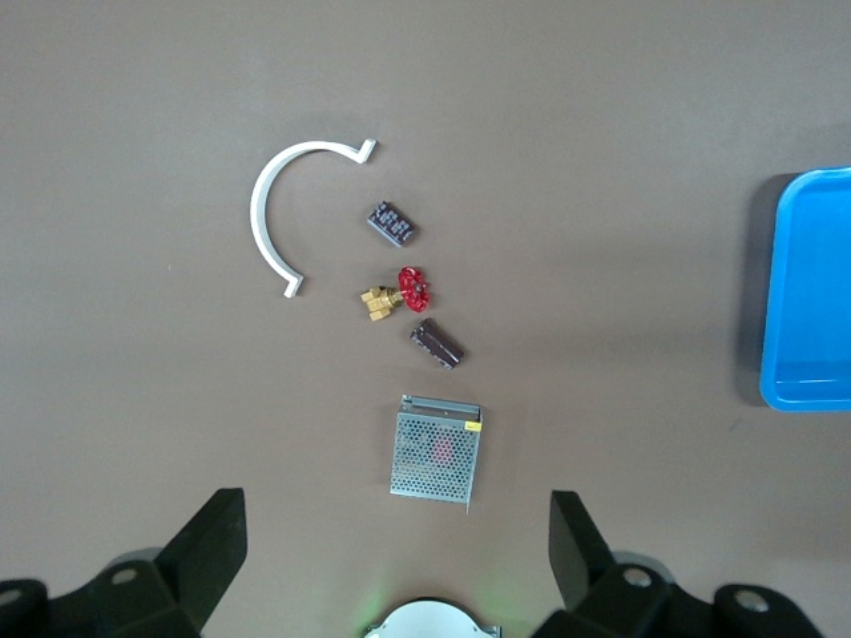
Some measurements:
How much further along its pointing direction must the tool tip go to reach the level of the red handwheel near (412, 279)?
41 centimeters
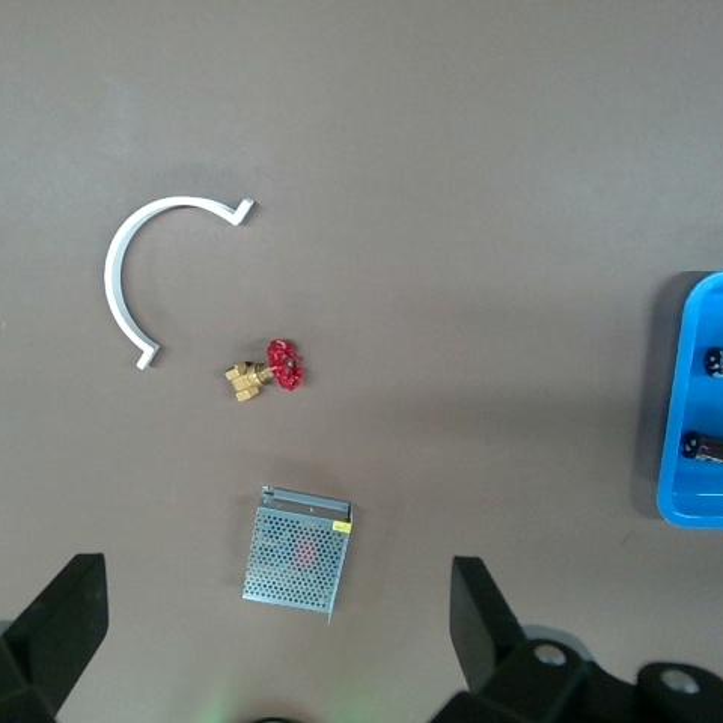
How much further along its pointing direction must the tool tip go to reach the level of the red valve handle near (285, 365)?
40 centimeters
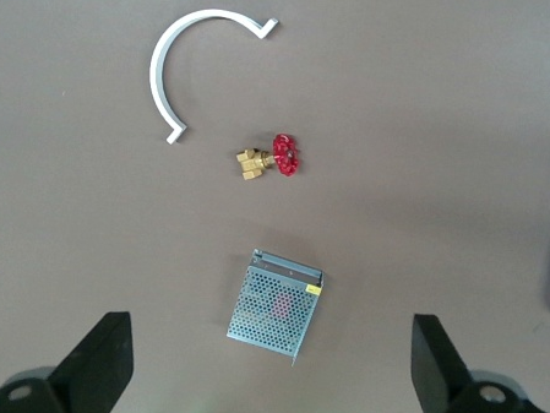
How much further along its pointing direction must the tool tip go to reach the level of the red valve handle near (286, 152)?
41 centimeters
